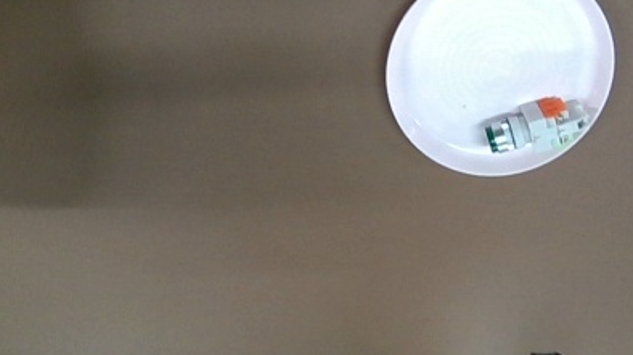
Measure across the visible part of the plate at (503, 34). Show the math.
True size ≈ 18.5 cm
Opposite edges: (387, 68), (612, 68)
Size in the image = 612 - 387 = 225 px
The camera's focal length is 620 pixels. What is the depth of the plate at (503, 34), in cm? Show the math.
Distance from the camera = focal length · true size / size in the image = 620 · 18.5 / 225 = 51.0 cm
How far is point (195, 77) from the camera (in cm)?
52.2
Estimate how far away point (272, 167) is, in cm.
55.9
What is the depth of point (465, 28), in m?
0.500
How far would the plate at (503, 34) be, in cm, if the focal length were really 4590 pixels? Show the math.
Distance from the camera = focal length · true size / size in the image = 4590 · 18.5 / 225 = 377.4 cm
